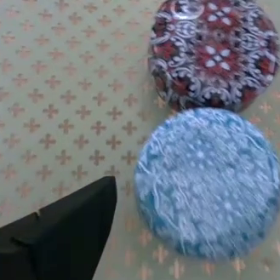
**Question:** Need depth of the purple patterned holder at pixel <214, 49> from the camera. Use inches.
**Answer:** Somewhere near 4.8 inches.

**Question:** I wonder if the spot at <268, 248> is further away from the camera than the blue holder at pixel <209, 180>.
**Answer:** yes

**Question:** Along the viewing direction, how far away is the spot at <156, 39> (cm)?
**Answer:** It's about 12.3 centimeters away.

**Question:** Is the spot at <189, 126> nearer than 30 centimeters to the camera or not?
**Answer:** yes

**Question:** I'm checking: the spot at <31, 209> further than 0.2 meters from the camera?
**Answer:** no

